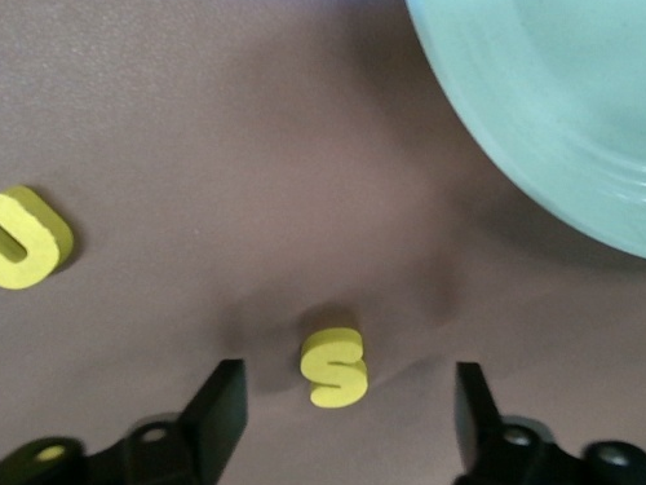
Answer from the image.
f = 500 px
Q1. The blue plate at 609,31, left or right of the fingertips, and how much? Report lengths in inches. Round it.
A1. right by 3

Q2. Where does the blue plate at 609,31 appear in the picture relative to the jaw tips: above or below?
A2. above

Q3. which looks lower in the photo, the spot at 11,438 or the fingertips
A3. the spot at 11,438

